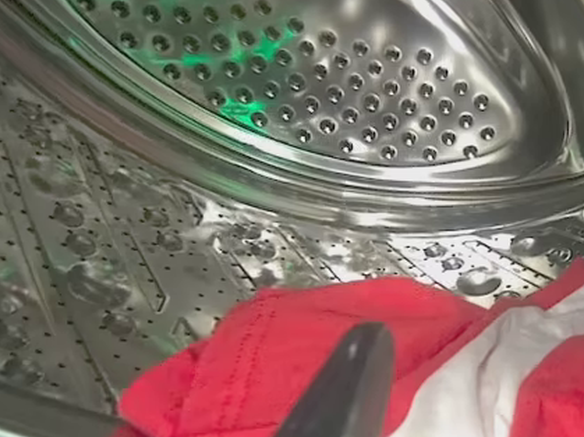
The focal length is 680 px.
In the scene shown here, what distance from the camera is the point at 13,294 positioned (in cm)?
33.5

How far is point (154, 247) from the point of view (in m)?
0.391

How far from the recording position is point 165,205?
0.415 meters

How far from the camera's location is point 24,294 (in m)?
0.338
